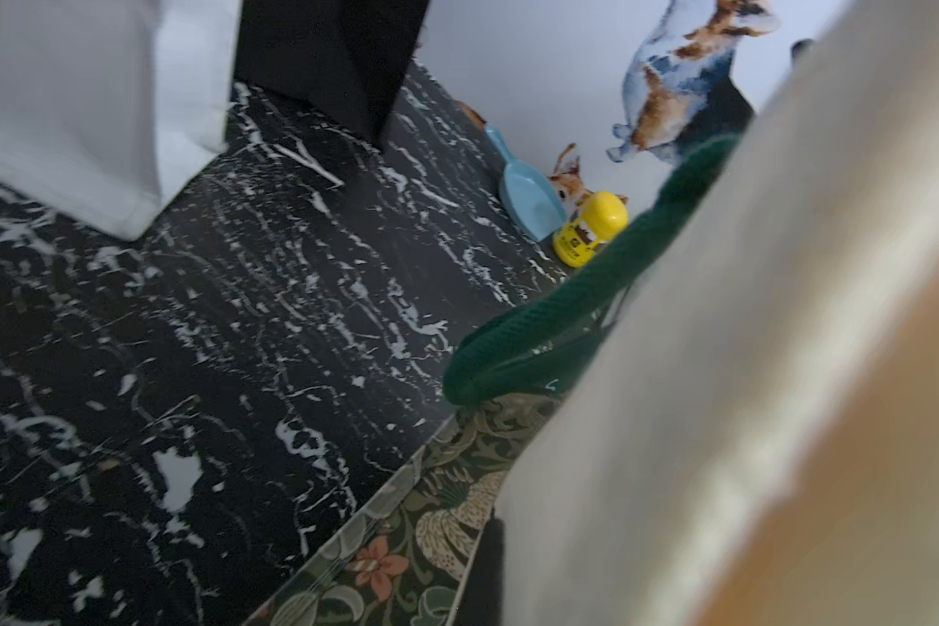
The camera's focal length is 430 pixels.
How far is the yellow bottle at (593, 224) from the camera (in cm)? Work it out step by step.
Real span ≈ 12.6 cm
Edge pixels: (560, 258), (619, 199)
Span in the image = √((619 - 560)² + (258 - 199)²) = 83 px
Depth = focal length × real span / span in the image = 430 × 12.6 / 83 = 65.3 cm
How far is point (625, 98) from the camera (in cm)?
69.1
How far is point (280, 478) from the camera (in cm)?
33.2
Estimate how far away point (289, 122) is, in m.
0.51
